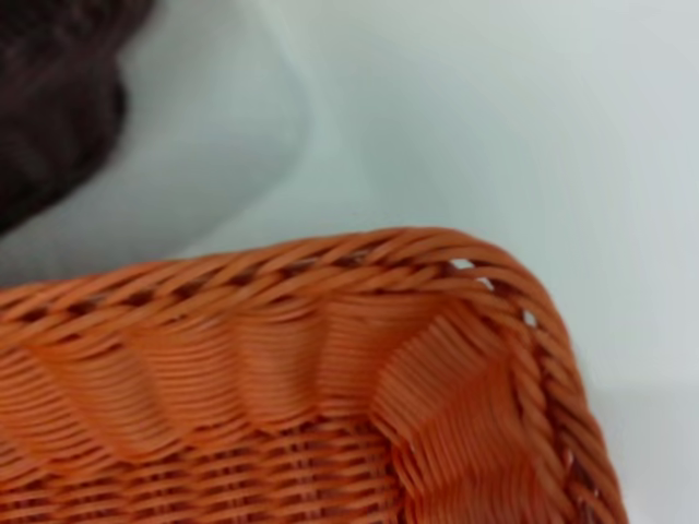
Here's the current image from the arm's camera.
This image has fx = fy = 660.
Compute the depth of pixel <279, 194> in camera coordinates.
Answer: I'd estimate 268 mm.
Check whether the distance from the camera to pixel <357, 142> exceeds 100 mm.
Answer: yes
How far apart, point to point, are pixel <650, 179> and pixel <238, 223>?
Answer: Roughly 166 mm.
Give the 3D distance separating pixel <287, 43> and pixel <601, 269>.
Answer: roughly 158 mm
